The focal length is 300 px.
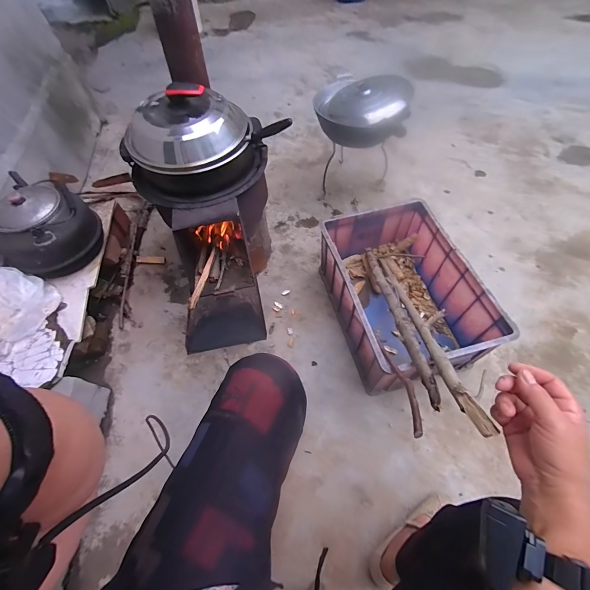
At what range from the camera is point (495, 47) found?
1.918 m

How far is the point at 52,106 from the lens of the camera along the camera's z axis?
4.339 feet

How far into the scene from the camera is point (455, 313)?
2.992 ft

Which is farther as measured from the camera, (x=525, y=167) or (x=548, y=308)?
(x=525, y=167)

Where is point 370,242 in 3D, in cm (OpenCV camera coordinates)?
(26.5, -18.3, 105.8)

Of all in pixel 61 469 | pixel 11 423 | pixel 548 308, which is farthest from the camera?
pixel 548 308

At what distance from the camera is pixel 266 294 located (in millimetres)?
1071

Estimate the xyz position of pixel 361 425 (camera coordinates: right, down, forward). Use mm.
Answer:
(185, 364, 827)

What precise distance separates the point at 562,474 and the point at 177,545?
0.421m

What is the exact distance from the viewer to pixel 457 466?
30.23 inches

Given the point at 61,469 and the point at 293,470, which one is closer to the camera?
the point at 61,469

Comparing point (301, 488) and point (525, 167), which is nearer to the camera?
point (301, 488)

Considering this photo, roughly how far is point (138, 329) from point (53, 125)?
102.1 centimetres

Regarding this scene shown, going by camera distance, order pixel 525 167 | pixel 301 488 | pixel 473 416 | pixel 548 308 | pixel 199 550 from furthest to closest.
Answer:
pixel 525 167, pixel 548 308, pixel 301 488, pixel 473 416, pixel 199 550

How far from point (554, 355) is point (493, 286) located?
10.64 inches

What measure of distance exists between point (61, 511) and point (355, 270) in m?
0.985

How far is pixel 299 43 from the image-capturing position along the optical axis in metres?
2.083

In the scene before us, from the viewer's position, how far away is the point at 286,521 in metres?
0.708

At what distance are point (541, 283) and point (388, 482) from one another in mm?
842

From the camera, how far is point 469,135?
142.8 cm

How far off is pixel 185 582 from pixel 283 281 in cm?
85.6

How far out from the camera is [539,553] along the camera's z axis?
0.865 feet

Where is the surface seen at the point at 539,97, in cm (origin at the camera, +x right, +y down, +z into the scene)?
(130.0, -104.4, 162.8)
